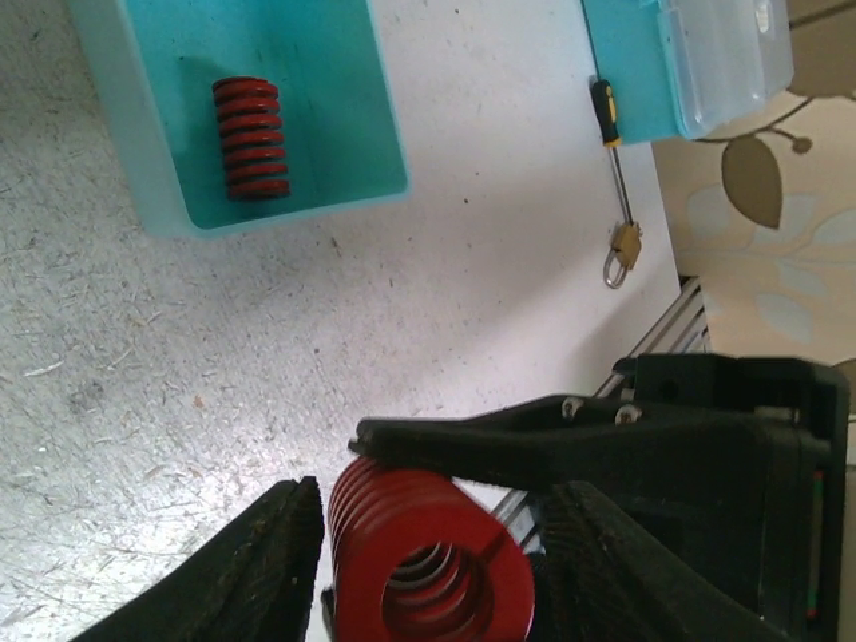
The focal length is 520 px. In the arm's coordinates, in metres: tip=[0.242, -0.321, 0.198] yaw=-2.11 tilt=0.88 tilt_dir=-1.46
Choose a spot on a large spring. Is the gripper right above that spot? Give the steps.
Large spring: at (428, 569)
Where the gripper would land: (440, 510)
Gap right in the image ≈ -0.002 m
Gap up in the image ≈ -0.010 m
Image right, in the arm's axes = (cos(yaw), sin(yaw)) = (cos(-2.11), sin(-2.11)) = (-0.513, -0.858)
Image up, in the arm's axes = (-sin(yaw), cos(yaw)) = (0.858, -0.513)
Move = gap right × image right + gap up × image up = -0.002 × (-0.513, -0.858) + (-0.010) × (0.858, -0.513) = (-0.008, 0.007) m
New position = tip + move = (0.242, -0.321) + (-0.008, 0.007) = (0.234, -0.314) m
Length of the move = √((-0.008)² + 0.007²) = 0.011 m
Lined up (within 0.02 m)? 0.011 < 0.02, so yes
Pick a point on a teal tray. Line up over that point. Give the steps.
Teal tray: at (127, 134)
Where the gripper would land: (440, 510)
Gap right in the image ≈ -0.018 m
Gap up in the image ≈ 0.116 m
Image right, in the arm's axes = (cos(yaw), sin(yaw)) = (cos(-2.11), sin(-2.11)) = (-0.513, -0.858)
Image up, in the arm's axes = (-sin(yaw), cos(yaw)) = (0.858, -0.513)
Move = gap right × image right + gap up × image up = -0.018 × (-0.513, -0.858) + 0.116 × (0.858, -0.513) = (0.109, -0.044) m
New position = tip + move = (0.242, -0.321) + (0.109, -0.044) = (0.351, -0.365) m
Length of the move = √(0.109² + (-0.044)²) = 0.118 m
Lined up already (within 0.02 m)? 0.118 ≥ 0.02, so no
